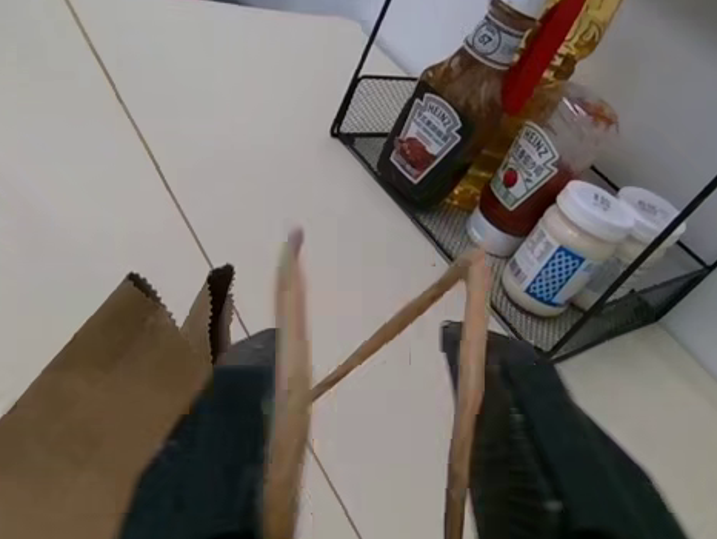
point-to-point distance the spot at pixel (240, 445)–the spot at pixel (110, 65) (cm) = 54.4
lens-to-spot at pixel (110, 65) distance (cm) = 52.5
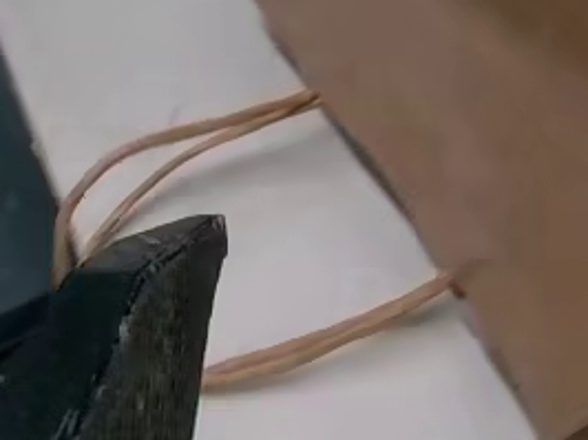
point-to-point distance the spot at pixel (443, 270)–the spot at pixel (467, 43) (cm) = 6.9
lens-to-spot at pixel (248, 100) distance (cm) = 29.2
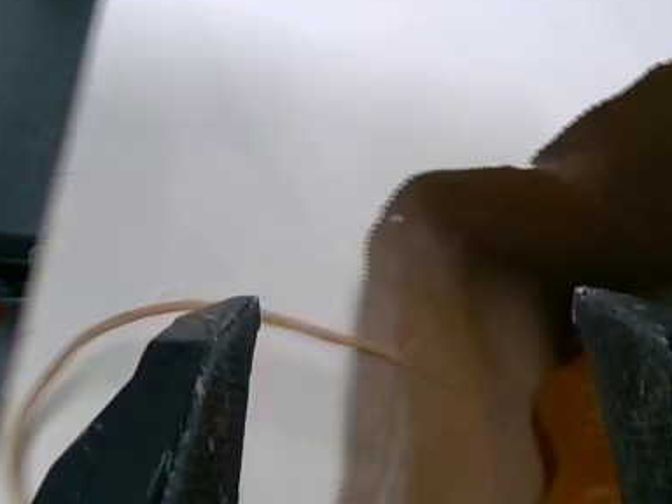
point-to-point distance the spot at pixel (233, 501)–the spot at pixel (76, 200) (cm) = 20.8
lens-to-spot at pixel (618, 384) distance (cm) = 8.8
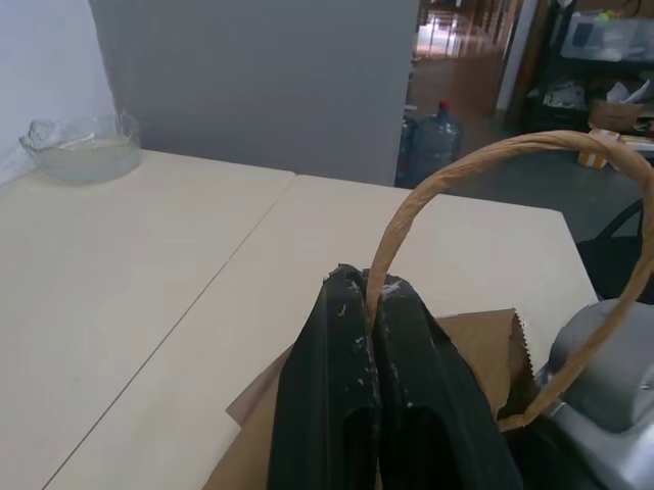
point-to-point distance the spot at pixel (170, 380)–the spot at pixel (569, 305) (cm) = 37.9
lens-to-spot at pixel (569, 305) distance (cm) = 40.2
